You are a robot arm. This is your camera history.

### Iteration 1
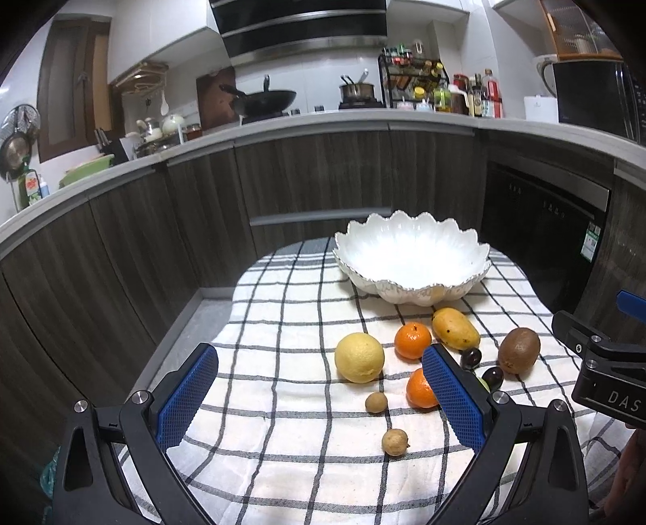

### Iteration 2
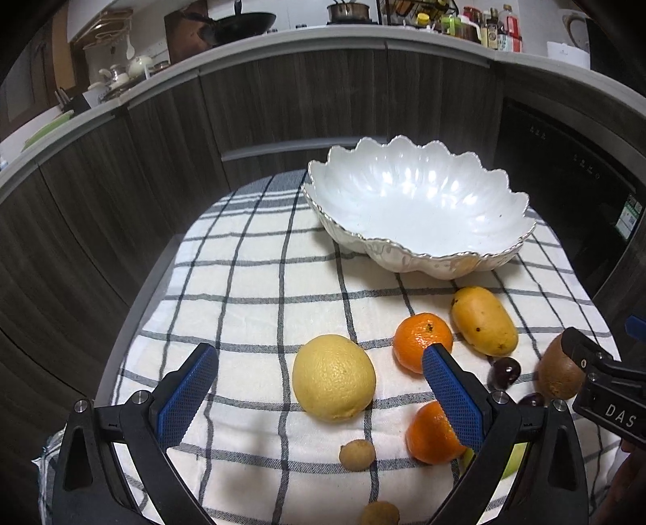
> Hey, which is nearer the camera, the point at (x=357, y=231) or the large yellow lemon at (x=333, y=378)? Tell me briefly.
I'd say the large yellow lemon at (x=333, y=378).
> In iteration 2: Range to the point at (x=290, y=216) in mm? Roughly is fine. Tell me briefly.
Close to 334 millimeters.
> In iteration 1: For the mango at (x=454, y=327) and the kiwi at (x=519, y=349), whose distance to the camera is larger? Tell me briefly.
I'd go with the mango.
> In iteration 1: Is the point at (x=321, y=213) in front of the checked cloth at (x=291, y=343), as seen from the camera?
no
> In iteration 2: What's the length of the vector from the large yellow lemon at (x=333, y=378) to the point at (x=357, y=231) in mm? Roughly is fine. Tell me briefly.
Estimated: 190 millimeters.
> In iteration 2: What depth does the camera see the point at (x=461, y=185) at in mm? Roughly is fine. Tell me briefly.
Around 312 millimeters.
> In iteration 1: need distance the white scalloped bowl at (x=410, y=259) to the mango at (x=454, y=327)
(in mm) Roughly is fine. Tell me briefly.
roughly 221 millimeters
